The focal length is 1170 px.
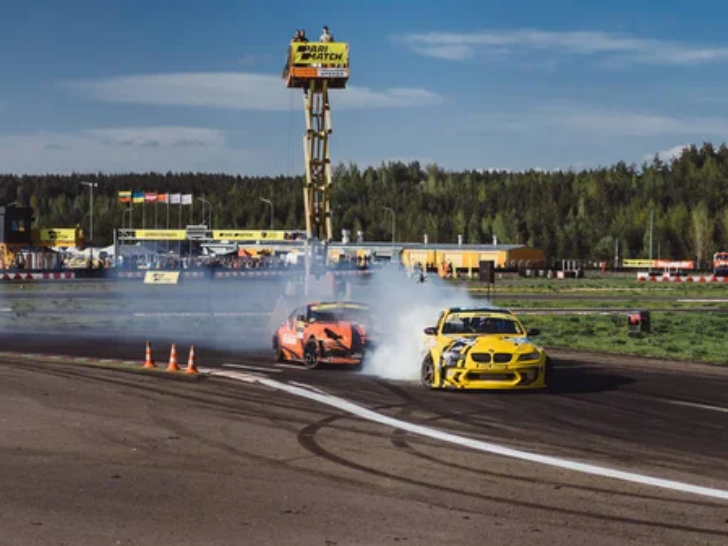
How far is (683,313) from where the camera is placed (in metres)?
48.7

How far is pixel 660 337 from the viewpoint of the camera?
114 ft

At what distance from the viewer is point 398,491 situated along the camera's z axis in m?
11.0

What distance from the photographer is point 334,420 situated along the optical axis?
632 inches

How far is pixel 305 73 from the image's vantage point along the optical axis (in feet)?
198

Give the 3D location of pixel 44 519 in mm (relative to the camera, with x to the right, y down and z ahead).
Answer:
(-2663, 2057, 9840)

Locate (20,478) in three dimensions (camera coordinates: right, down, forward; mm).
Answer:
(-3409, 2045, 11715)

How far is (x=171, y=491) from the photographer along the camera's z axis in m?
11.0

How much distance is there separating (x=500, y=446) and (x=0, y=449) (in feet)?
19.0

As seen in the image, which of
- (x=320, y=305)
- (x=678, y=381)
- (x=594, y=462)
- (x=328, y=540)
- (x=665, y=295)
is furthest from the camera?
(x=665, y=295)

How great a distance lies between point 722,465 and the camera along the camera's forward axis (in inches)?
492

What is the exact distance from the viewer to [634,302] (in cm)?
6052

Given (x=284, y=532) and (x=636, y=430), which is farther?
(x=636, y=430)

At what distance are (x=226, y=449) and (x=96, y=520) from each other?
3827mm

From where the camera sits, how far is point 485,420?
16.1 m

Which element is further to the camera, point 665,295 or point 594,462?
point 665,295

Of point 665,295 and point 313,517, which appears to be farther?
point 665,295

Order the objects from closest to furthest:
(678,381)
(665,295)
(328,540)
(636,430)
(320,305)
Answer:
(328,540) < (636,430) < (678,381) < (320,305) < (665,295)

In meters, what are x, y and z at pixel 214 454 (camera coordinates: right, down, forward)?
(-1.68, 2.05, 13.21)

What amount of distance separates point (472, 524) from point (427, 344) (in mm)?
11234

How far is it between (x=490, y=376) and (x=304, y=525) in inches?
398

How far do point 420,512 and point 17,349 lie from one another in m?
21.8

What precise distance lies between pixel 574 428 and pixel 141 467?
5933 millimetres
